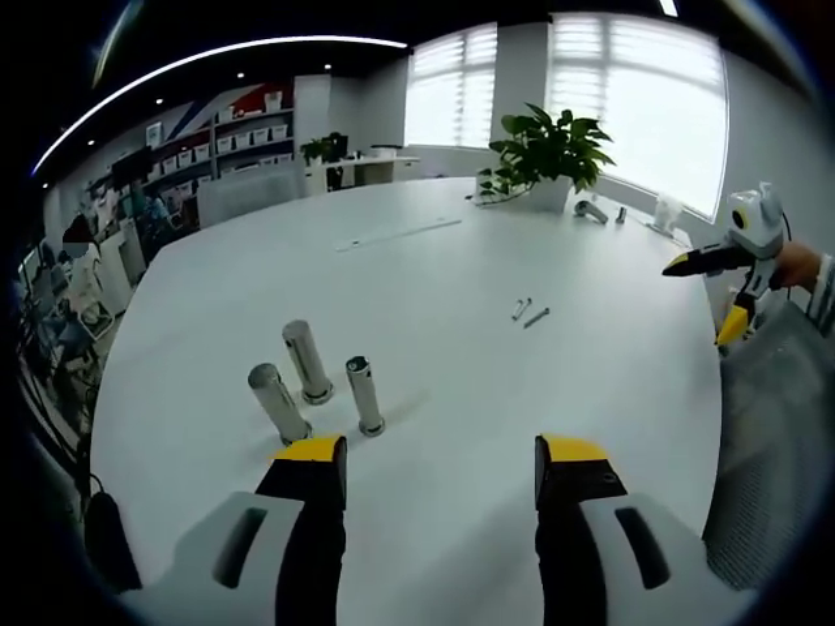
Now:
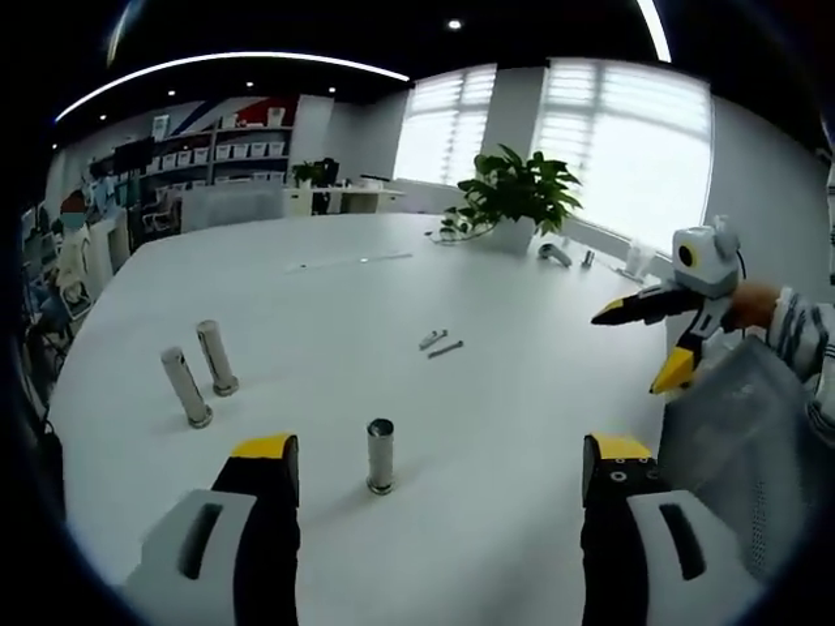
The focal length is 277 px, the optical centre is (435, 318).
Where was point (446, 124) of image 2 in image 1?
[452, 86]
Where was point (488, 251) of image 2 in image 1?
[528, 210]
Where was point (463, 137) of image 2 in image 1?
[472, 97]
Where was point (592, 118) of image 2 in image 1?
[604, 70]
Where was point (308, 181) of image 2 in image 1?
[319, 158]
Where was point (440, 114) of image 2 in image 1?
[444, 76]
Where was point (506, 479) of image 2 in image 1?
[620, 440]
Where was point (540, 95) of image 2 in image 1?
[547, 51]
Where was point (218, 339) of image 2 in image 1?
[310, 342]
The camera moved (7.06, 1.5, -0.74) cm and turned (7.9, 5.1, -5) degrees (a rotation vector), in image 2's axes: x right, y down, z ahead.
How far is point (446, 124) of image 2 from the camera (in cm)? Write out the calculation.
Same point in image 1: (452, 86)
Lens distortion: too large to triangulate
Depth ≈ 294.7 cm
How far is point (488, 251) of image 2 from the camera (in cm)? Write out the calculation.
Same point in image 1: (528, 210)
Lens distortion: too large to triangulate
Depth ≈ 81.3 cm
